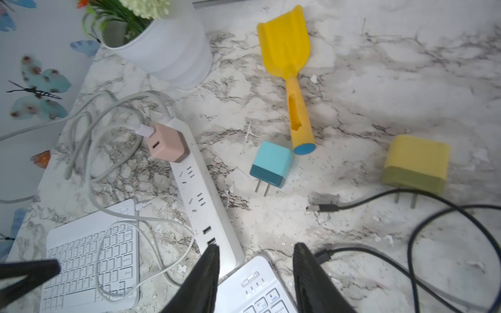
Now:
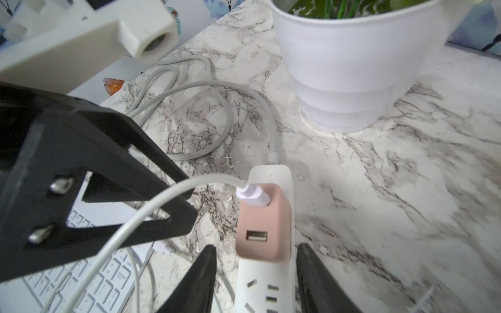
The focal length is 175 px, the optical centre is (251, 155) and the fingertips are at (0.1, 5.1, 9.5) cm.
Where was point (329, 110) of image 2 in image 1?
[180, 74]
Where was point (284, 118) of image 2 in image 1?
[171, 96]
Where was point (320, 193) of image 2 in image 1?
[201, 120]
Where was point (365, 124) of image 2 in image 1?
[205, 71]
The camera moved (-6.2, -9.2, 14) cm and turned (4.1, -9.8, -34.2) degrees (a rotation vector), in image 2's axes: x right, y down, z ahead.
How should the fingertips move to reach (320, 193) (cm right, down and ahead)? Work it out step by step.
Match in image 1: (201, 120)
Lens distortion: small, but non-square pixels can throw off triangulation
Depth by eye ≈ 16.7 cm
Right of the camera ≈ 6.5 cm
Down from the camera ≈ 3.4 cm
From the fingertips = (right, down, depth) - fingertips = (6.5, 3.4, 16.7) - (0.1, 5.1, 9.5) = (6.4, -1.7, 7.2) cm
Would closing now pinch that exact spot? no
